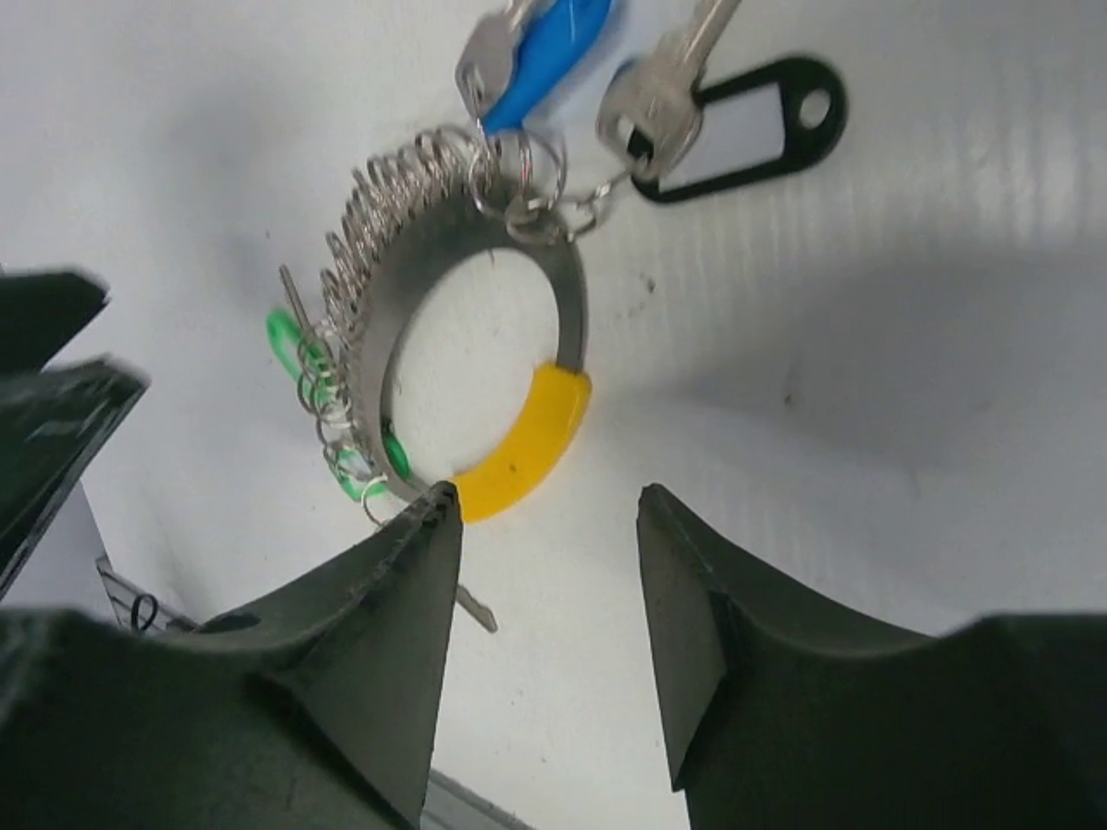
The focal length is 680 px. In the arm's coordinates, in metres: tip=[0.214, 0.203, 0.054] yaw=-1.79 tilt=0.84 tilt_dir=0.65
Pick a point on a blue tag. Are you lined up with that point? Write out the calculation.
Blue tag: at (559, 38)
Going straight down, the gripper lands at: (649, 445)
Error right in the picture ≈ -0.028 m
Error up in the picture ≈ 0.096 m
Picture right, in the arm's axes = (cos(yaw), sin(yaw)) = (cos(-1.79), sin(-1.79)) = (-0.217, -0.976)
Picture up, in the arm's axes = (-sin(yaw), cos(yaw)) = (0.976, -0.217)
Move = error right × picture right + error up × picture up = -0.028 × (-0.217, -0.976) + 0.096 × (0.976, -0.217) = (0.100, 0.006) m
New position = tip + move = (0.214, 0.203) + (0.100, 0.006) = (0.314, 0.209) m
Length of the move = √(0.100² + 0.006²) = 0.100 m
Lined up (within 0.02 m)? 0.100 ≥ 0.02, so no
